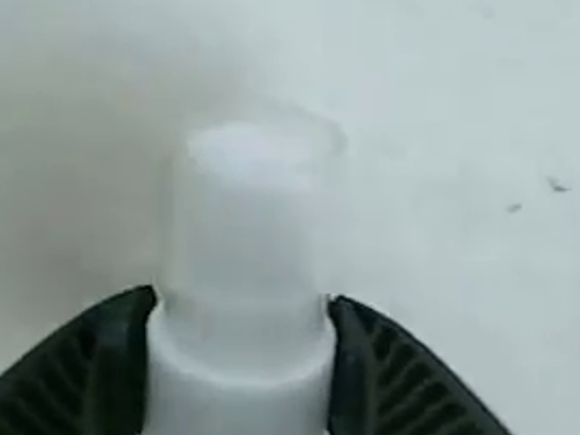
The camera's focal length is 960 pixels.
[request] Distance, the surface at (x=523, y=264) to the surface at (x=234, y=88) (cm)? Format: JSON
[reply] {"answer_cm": 4.7}
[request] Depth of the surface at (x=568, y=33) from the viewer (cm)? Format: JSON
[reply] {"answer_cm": 12.0}
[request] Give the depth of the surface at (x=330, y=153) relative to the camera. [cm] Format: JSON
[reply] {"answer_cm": 12.8}
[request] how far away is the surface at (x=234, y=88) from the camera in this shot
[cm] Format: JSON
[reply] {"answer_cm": 12.5}
